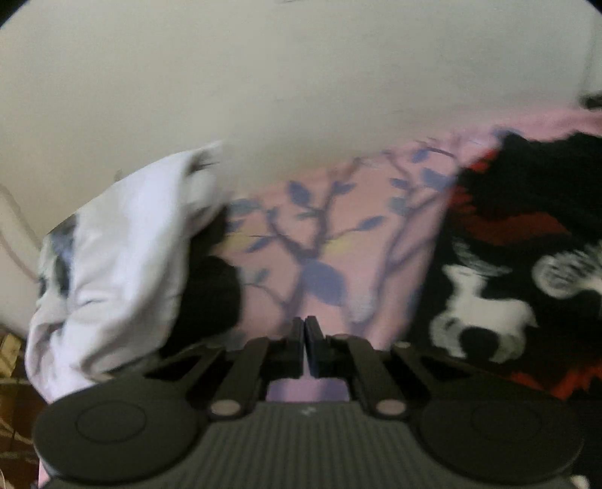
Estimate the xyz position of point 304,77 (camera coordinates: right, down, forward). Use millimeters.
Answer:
(-3, -170, 228)

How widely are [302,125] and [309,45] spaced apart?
0.086 meters

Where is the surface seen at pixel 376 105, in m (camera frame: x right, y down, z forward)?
(0.071, -0.153, 0.250)

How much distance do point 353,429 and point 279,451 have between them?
0.65 inches

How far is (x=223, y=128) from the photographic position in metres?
0.259

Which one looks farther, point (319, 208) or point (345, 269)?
point (319, 208)

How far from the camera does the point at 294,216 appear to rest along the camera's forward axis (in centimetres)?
26.5

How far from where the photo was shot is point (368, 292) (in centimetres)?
17.7

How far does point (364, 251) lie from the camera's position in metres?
0.204

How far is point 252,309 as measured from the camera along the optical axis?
0.202 meters

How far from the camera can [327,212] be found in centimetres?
25.1

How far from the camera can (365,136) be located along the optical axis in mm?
275

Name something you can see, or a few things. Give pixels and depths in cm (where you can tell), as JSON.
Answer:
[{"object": "black garment", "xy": [508, 263]}, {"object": "pink sheet", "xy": [331, 241], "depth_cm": 22.4}, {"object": "plain white wall", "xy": [263, 75], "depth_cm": 22.4}, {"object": "white garment", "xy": [113, 271]}]

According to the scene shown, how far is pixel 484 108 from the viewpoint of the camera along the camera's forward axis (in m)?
0.242

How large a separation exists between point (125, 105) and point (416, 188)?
0.316 m

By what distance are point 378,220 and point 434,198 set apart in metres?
0.054

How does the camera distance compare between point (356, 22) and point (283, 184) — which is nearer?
point (356, 22)
